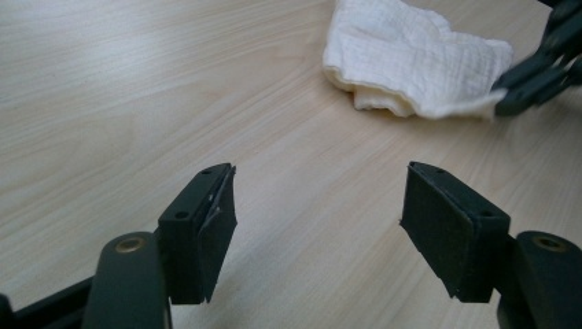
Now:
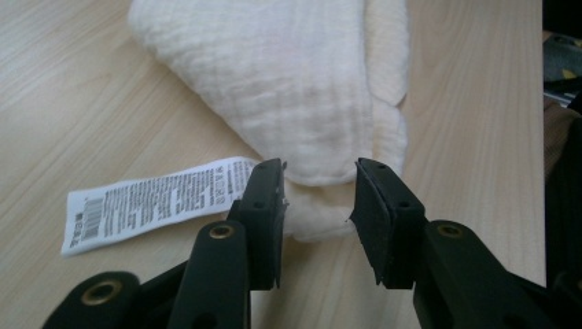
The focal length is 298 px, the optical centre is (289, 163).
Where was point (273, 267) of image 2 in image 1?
on the gripper
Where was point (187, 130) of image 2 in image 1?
[351, 110]
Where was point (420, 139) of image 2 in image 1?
[511, 176]
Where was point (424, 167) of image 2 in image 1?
[511, 195]
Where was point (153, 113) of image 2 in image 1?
[330, 91]
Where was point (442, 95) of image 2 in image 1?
[533, 155]
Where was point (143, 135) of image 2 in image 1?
[322, 102]
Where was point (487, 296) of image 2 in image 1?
on the gripper
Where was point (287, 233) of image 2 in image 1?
hidden
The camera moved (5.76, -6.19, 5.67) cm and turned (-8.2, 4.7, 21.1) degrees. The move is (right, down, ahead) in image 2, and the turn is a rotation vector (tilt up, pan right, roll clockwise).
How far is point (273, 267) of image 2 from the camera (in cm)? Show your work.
Same point in image 1: it moves with the camera, so can't triangulate
Estimated depth ≈ 7.5 cm
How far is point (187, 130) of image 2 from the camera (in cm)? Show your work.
Same point in image 1: (351, 110)
Lens distortion: small
With the camera's turn undone = (351, 110) rotated by (8.2, -4.7, -21.1) degrees = (297, 51)
Parallax in x = 297 − 187 = 110 px
Pixels from centre = 297 − 289 = 8 px
Depth = (focal length × move right − pixels from centre × move ahead) / parallax = (298 × 5.76 − 8 × 5.67) / 110 = (1716.48 − 45.36) / 110 = 1671.12 / 110 = 15.2 cm
